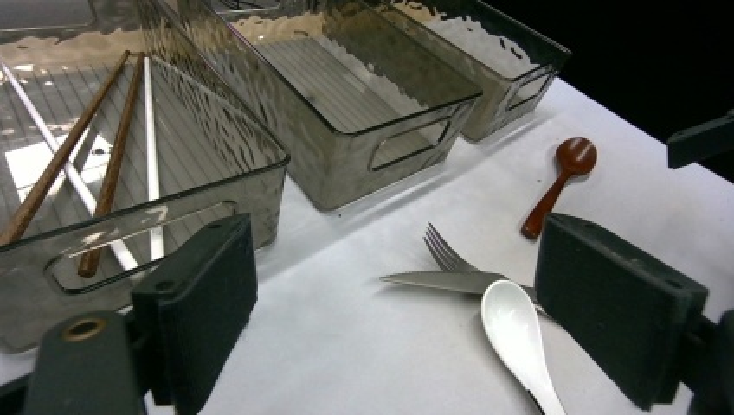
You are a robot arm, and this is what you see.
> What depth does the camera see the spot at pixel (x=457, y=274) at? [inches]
Somewhere near 10.5 inches.
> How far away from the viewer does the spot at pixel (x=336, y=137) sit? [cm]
Approximately 23.1 centimeters.
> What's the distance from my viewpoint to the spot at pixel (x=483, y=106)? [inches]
That's 14.5 inches.
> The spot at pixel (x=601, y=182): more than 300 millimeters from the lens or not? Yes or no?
Yes
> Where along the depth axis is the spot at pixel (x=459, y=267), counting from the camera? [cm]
Roughly 27.9 centimeters.
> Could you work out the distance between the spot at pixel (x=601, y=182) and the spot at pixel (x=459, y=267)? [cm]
I get 23.8 centimeters.
